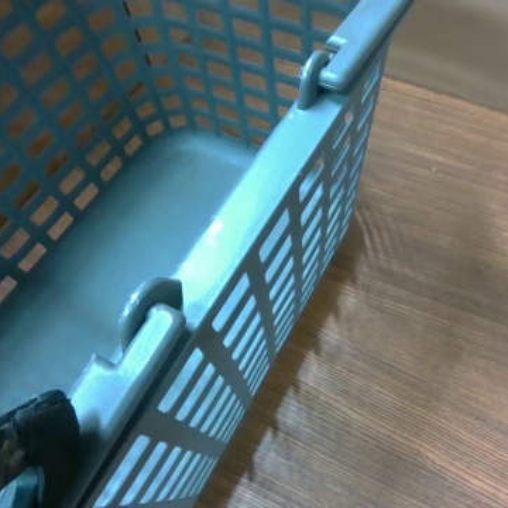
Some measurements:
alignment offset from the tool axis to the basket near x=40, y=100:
0.216 metres left, then 0.024 metres up
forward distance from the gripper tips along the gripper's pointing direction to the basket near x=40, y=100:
0.299 metres
